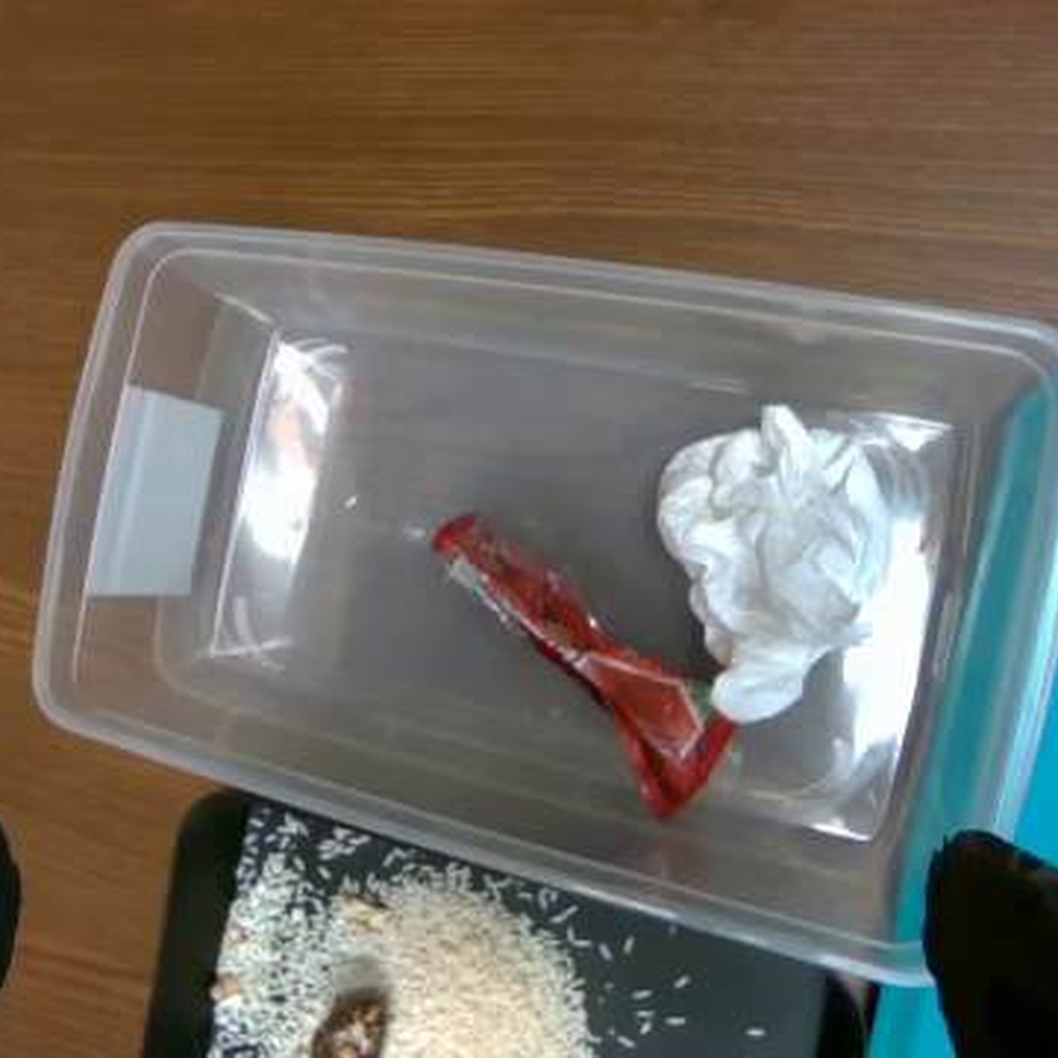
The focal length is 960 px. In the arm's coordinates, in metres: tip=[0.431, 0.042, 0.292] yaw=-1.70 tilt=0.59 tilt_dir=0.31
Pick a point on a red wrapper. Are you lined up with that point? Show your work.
Red wrapper: pixel (671, 733)
Spot straight below the gripper: (672, 675)
Error right in the image ~ 0.000 m
Error up in the image ~ -0.021 m
Image right, in the arm's axes = (cos(yaw), sin(yaw)) = (cos(-1.70), sin(-1.70)) = (-0.129, -0.992)
Image up, in the arm's axes = (-sin(yaw), cos(yaw)) = (0.992, -0.129)
Move = error right * image right + error up * image up = 0.000 * (-0.129, -0.992) + (-0.021) * (0.992, -0.129) = (-0.021, 0.003) m
New position = tip + move = (0.431, 0.042) + (-0.021, 0.003) = (0.410, 0.045) m
Distance to move = sqrt((-0.021)**2 + 0.003**2) = 0.021 m
Lined up (within 0.02 m)? 0.021 >= 0.02, so no
